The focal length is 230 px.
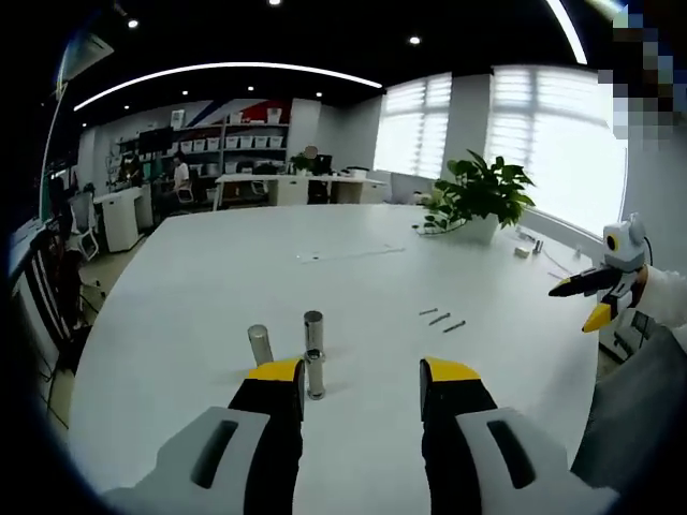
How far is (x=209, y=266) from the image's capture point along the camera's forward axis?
40.5cm

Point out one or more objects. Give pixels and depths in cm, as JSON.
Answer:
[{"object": "table", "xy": [440, 318], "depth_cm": 34.3}]

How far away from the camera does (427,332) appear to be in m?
0.312

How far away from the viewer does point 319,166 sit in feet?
11.036

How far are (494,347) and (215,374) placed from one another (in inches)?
14.72

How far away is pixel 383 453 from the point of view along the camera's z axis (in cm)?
14.6

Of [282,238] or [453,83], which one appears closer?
[282,238]

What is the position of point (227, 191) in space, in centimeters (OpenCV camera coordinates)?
(-264.1, -143.1, 388.2)

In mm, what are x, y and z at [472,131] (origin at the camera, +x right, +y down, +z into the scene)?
(1395, -1599, 2187)

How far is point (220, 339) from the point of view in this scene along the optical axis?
0.791ft

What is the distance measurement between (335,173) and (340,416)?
12.466 ft

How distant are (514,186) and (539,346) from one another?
66.1 cm

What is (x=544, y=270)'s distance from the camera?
24.77 inches

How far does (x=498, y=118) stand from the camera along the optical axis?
1880mm

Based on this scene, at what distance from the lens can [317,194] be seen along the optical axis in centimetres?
355.5

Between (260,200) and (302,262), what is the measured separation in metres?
3.952

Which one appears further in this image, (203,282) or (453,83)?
(453,83)

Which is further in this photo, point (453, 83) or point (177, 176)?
point (177, 176)
